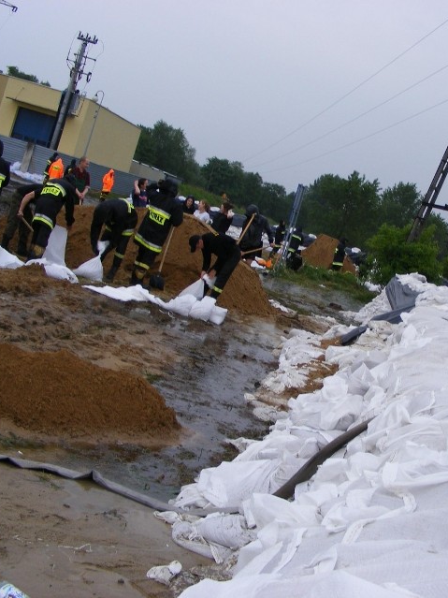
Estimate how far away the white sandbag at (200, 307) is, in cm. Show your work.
Opposite edges: (207, 296), (198, 319)
Physical size ≈ 30.3 cm
Size in the image = √((207 − 198)² + (319 − 296)²) = 25 px
Focal length ≈ 760 px
Depth = focal length × physical size / size in the image = 760 × 30.3 / 25 = 921.1 cm
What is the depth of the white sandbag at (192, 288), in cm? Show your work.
Opposite edges: (177, 296), (204, 279)
Physical size ≈ 40.3 cm
Size in the image = √((204 − 177)² + (296 − 279)²) = 32 px
Depth = focal length × physical size / size in the image = 760 × 40.3 / 32 = 957.1 cm
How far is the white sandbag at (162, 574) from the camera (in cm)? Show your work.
Opposite edges: (146, 577), (182, 566)
Physical size ≈ 14.0 cm
Size in the image = √((182 − 146)² + (577 − 566)²) = 38 px
Depth = focal length × physical size / size in the image = 760 × 14.0 / 38 = 280.0 cm
